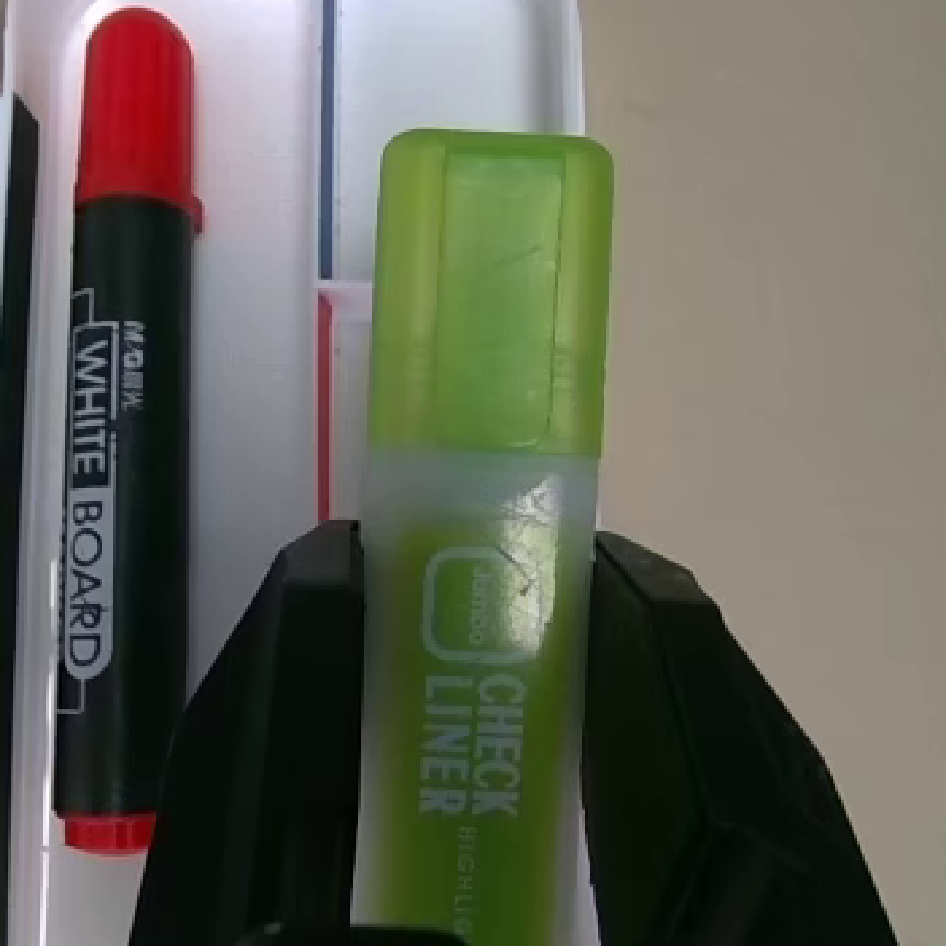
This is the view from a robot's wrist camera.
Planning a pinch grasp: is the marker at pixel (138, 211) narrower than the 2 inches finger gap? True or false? True.
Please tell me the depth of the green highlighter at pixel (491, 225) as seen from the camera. 4.2 inches.
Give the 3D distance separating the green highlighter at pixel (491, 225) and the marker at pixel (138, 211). 2.8 inches.
